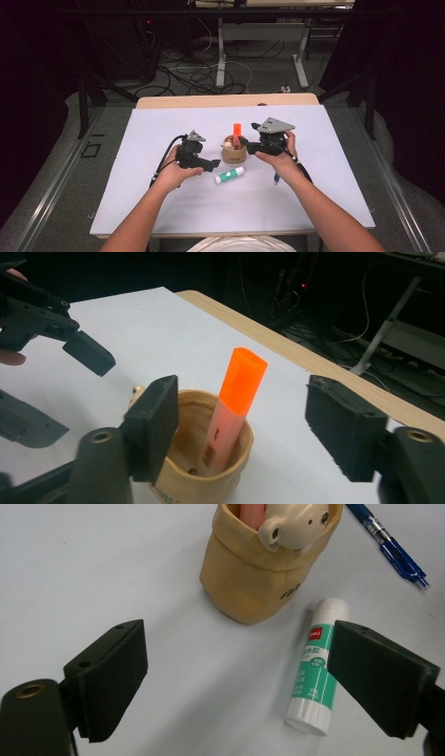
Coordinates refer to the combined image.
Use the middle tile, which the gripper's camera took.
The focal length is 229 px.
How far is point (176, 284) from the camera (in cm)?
143.8
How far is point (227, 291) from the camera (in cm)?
144.0
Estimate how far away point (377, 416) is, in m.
0.065
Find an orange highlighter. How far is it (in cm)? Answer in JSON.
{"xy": [234, 405], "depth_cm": 15.0}
